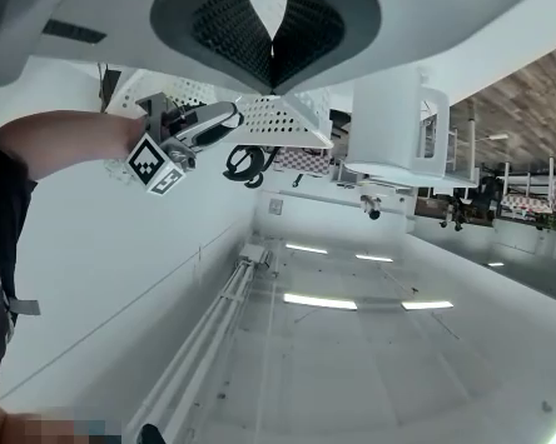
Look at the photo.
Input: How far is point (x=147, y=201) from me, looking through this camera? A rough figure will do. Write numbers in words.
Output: four feet
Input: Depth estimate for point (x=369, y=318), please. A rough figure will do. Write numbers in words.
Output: thirteen feet
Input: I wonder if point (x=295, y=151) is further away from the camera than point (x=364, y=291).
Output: no
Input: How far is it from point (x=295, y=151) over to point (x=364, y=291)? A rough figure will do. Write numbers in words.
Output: thirteen feet
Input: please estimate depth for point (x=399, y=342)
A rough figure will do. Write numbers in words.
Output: ten feet
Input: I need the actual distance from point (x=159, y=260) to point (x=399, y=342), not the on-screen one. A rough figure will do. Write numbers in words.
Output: fourteen feet
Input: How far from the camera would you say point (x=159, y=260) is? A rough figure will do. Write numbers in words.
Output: five feet
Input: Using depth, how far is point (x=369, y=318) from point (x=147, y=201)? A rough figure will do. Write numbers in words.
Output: fifteen feet
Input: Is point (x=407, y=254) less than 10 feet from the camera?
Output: no
